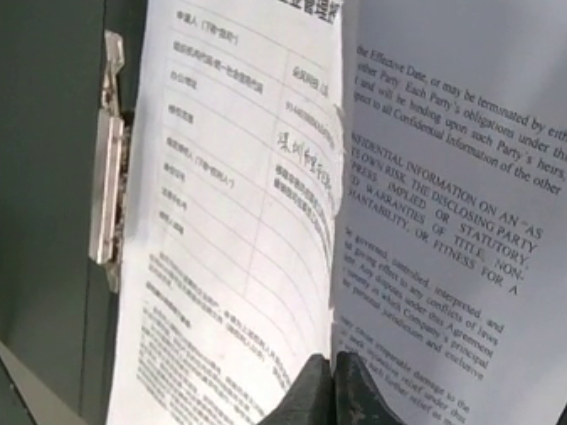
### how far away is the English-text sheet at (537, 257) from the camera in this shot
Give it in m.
0.17 meters.

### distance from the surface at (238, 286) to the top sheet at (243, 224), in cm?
3 centimeters.

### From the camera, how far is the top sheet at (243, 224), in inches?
10 inches.

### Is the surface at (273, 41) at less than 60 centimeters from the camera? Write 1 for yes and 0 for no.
1

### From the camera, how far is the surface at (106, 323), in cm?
36 centimeters.

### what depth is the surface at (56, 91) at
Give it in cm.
36 centimeters.

